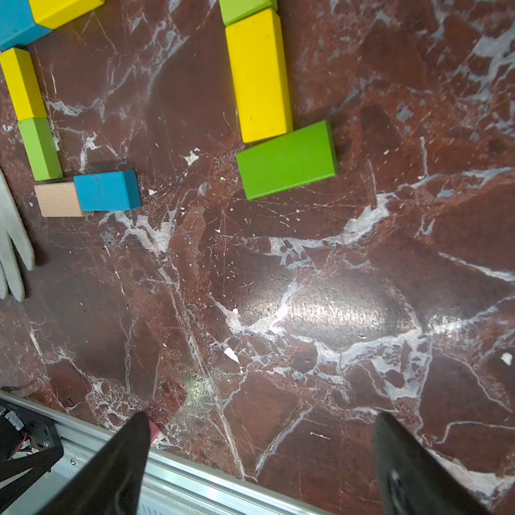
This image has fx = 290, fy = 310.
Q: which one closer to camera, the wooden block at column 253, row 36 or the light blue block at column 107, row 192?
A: Going with the wooden block.
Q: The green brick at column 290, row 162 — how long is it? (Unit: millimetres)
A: Roughly 61 millimetres.
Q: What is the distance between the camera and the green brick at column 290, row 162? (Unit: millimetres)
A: Roughly 177 millimetres.
